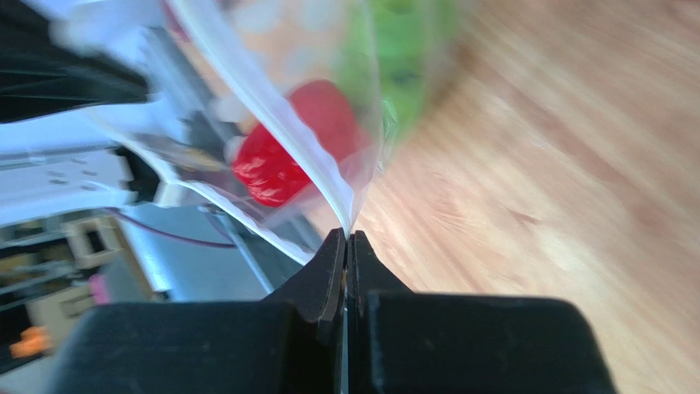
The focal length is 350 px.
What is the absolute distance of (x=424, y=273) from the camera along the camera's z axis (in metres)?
0.358

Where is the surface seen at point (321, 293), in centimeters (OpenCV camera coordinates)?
(-0.6, 2.2, 8.1)

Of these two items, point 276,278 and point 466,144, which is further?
point 276,278

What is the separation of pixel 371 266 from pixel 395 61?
24.1 centimetres

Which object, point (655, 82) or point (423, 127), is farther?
point (423, 127)

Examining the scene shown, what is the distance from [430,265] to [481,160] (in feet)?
0.385

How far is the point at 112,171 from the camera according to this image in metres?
0.421

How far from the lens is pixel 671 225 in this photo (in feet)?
0.734

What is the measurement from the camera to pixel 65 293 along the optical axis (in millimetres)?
2886

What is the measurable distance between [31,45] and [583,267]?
1.166ft

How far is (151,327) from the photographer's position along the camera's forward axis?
32 millimetres

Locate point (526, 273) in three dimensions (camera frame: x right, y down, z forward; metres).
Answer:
(0.150, 0.064, 0.290)

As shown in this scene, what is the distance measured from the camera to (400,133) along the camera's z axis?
1.090 feet

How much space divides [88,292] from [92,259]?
0.624 metres

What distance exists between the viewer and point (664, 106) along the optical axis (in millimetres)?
214

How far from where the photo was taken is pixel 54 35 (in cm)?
16.4

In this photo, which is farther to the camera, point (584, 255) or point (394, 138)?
point (394, 138)

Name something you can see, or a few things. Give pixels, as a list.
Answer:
- zipper [270, 107]
